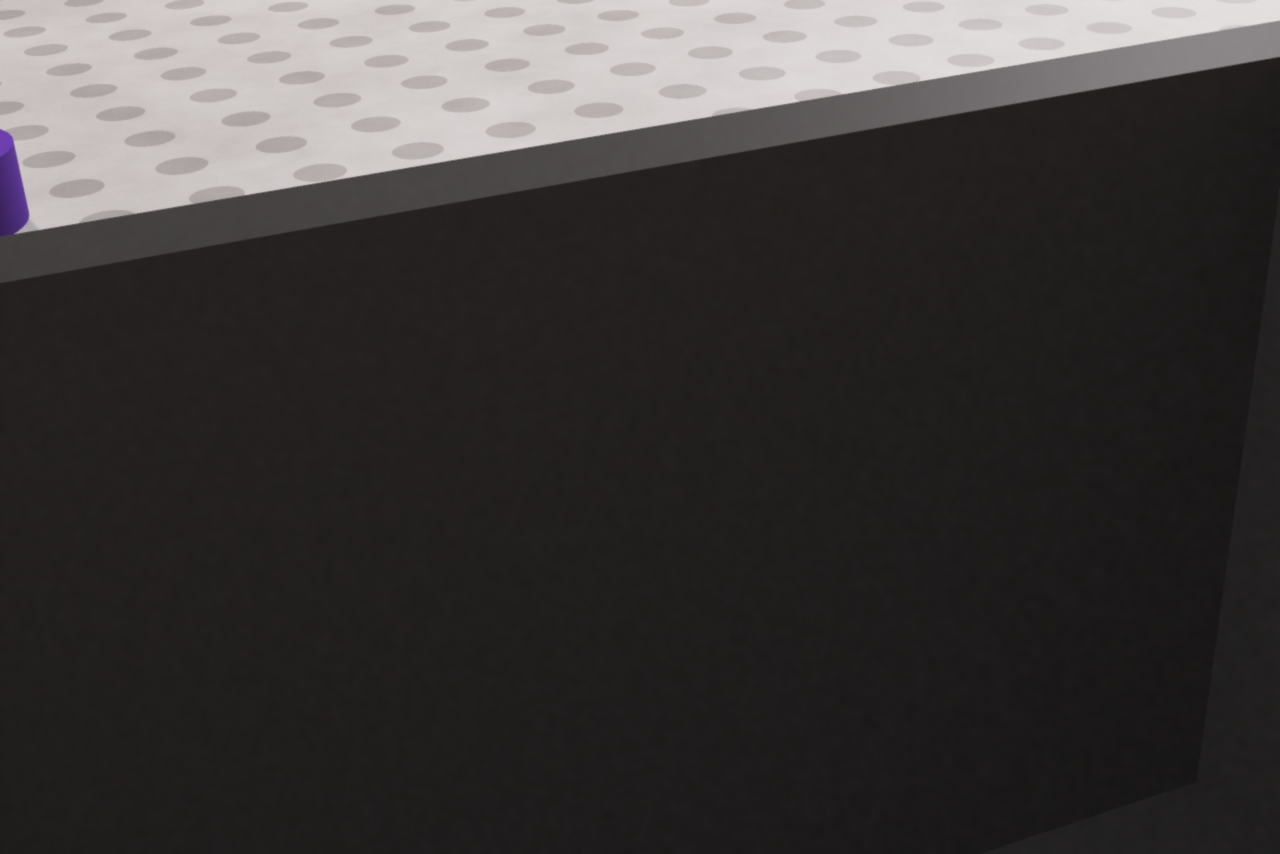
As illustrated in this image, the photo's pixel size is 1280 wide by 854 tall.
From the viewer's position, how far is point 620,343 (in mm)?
201

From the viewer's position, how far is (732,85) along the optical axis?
0.62 m

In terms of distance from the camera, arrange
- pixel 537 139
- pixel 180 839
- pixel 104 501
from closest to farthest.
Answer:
pixel 104 501
pixel 180 839
pixel 537 139

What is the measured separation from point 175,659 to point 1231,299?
0.471 feet

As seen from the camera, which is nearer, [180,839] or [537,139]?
[180,839]

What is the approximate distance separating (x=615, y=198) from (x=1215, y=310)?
0.297 feet

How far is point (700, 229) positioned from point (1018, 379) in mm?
53

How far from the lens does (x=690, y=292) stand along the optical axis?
7.93 inches

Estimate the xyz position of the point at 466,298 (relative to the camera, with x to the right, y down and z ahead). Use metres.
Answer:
(-0.019, -0.014, 0.191)

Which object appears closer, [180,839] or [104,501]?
[104,501]

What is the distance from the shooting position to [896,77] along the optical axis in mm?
618

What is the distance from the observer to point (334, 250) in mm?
183

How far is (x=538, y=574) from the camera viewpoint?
0.21 metres

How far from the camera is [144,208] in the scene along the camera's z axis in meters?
0.53

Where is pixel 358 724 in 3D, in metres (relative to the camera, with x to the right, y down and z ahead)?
(-0.034, 0.036, 0.210)

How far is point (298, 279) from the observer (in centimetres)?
18.3

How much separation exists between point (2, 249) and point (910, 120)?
101 mm

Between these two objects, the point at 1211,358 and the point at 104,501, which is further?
the point at 1211,358

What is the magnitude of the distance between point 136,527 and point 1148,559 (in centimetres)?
14.1

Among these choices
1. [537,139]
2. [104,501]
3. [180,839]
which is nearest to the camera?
[104,501]

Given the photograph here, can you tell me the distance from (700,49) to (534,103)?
3.29 inches

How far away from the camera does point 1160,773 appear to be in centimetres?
27.1

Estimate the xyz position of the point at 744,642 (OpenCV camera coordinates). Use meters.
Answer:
(0.014, 0.028, 0.227)
